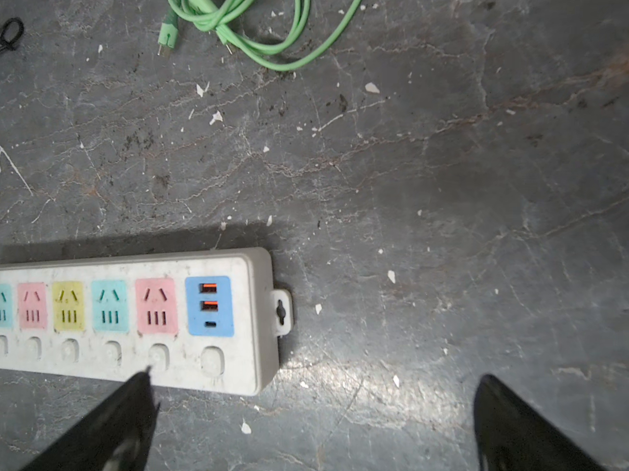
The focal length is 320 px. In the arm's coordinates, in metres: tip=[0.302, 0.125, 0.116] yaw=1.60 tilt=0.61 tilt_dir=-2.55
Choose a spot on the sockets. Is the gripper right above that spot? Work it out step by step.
Sockets: pixel (107, 307)
Where the gripper would land: (373, 300)
Offset right in the picture ≈ -0.179 m
Offset up in the picture ≈ -0.012 m
Picture right, in the arm's axes = (cos(yaw), sin(yaw)) = (cos(1.60), sin(1.60)) = (-0.029, 1.000)
Picture up, in the arm's axes = (-sin(yaw), cos(yaw)) = (-1.000, -0.029)
Move = offset right · picture right + offset up · picture up = -0.179 · (-0.029, 1.000) + (-0.012) · (-1.000, -0.029) = (0.017, -0.179) m
New position = tip + move = (0.302, 0.125) + (0.017, -0.179) = (0.319, -0.054) m
Length of the move = √(0.017² + (-0.179)²) = 0.180 m
Lined up (within 0.02 m)? 0.180 ≥ 0.02, so no
